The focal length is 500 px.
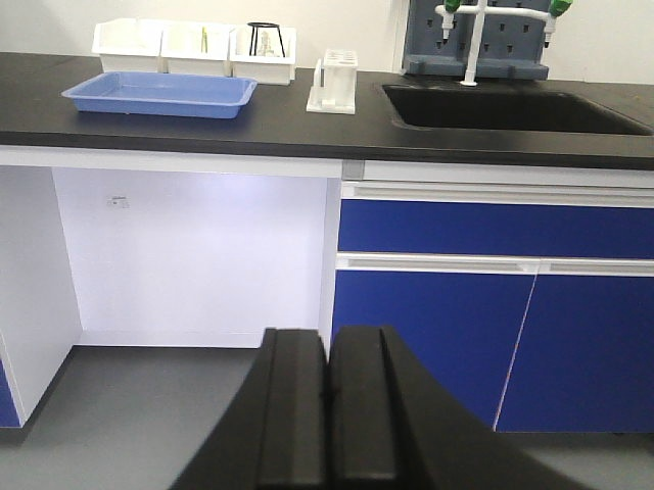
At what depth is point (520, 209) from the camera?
3.004 ft

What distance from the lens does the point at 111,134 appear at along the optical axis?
0.809 meters

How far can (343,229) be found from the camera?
91.6cm

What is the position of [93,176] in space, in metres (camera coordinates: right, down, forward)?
(-0.570, -0.132, 1.231)

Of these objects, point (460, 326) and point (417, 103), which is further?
point (417, 103)

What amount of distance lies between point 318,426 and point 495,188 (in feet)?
2.859

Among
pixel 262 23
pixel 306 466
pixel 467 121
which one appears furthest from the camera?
pixel 467 121

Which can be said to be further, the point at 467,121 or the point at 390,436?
the point at 467,121

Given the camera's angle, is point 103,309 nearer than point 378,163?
No

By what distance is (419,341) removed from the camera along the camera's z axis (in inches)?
40.55

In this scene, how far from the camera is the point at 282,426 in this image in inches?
3.18

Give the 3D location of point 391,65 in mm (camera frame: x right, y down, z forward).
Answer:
(188, -487, 1495)

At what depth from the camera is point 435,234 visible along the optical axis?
3.049 ft

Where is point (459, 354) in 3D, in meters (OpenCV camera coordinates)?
(0.271, 0.259, 1.049)

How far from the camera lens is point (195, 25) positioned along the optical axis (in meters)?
1.305

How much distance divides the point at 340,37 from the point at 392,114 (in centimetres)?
53.6

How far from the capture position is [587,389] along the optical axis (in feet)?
3.633

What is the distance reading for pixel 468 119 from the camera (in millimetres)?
1355

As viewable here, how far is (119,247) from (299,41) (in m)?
0.763

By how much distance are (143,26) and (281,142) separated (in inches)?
31.19

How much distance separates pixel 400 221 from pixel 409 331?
24.6cm

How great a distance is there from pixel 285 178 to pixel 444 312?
51.3 centimetres

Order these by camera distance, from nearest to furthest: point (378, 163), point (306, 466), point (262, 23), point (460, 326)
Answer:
point (306, 466) → point (378, 163) → point (460, 326) → point (262, 23)
